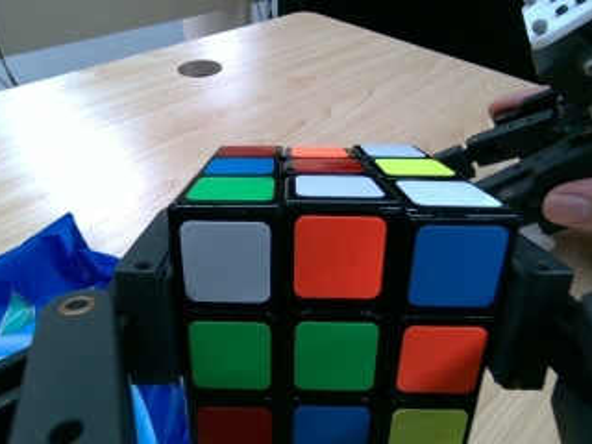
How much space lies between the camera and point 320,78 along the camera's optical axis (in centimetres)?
43.4

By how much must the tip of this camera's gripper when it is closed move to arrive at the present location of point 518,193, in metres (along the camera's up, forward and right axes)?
(0.016, 0.095, 0.107)

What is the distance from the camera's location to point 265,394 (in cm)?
7.6

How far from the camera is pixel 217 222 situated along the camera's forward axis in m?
0.065

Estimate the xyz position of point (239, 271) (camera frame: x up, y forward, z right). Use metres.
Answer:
(-0.008, 0.068, -0.010)

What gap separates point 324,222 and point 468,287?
27 mm

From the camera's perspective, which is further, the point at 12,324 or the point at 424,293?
the point at 12,324

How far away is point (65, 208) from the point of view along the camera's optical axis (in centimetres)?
26.5

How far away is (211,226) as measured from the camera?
2.58 inches

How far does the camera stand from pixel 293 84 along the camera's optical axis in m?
0.422

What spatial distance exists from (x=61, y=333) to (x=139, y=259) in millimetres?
17

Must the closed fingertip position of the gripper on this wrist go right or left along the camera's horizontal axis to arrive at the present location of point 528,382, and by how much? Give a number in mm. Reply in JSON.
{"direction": "right", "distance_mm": 37}

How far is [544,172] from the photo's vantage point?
0.641 ft

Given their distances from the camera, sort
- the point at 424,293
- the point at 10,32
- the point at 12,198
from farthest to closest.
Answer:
the point at 10,32, the point at 12,198, the point at 424,293

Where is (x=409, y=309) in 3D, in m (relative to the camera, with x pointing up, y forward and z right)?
(-0.015, 0.070, 0.019)

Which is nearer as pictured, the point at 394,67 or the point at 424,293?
the point at 424,293

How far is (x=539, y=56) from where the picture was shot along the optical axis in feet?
0.599

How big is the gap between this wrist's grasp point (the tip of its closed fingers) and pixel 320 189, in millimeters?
41

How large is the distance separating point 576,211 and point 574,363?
0.150 metres

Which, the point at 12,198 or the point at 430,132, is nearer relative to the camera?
the point at 12,198

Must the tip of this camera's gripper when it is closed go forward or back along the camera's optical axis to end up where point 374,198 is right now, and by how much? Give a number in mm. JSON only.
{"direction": "back", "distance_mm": 43}

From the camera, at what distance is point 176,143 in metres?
0.329

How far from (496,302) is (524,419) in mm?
144

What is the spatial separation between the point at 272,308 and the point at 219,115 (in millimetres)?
324

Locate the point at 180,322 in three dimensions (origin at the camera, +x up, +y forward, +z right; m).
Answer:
(-0.018, 0.071, -0.021)

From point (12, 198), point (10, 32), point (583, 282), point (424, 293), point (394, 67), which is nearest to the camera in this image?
point (424, 293)

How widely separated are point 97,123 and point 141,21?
1.440m
